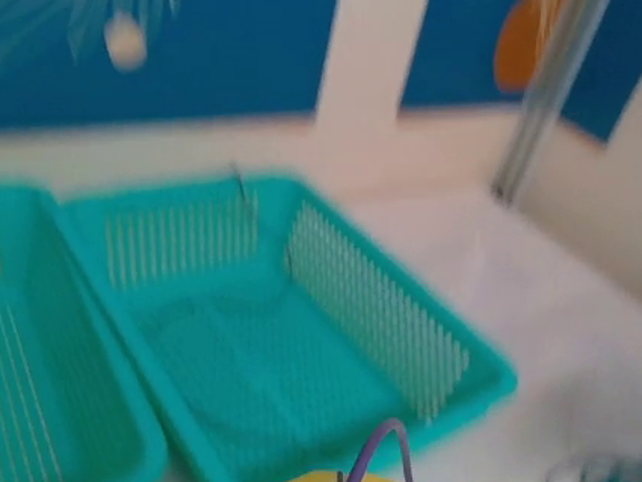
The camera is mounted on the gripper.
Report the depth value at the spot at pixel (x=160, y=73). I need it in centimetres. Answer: 60.0cm.
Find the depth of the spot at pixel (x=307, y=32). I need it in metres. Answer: 0.658m.
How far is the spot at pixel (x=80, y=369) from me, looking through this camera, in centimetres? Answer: 43.5cm.
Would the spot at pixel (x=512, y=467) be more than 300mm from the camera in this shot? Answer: Yes.
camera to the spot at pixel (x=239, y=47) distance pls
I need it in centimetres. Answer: 62.7cm.
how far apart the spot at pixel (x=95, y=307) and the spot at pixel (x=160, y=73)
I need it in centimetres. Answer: 27.4cm.
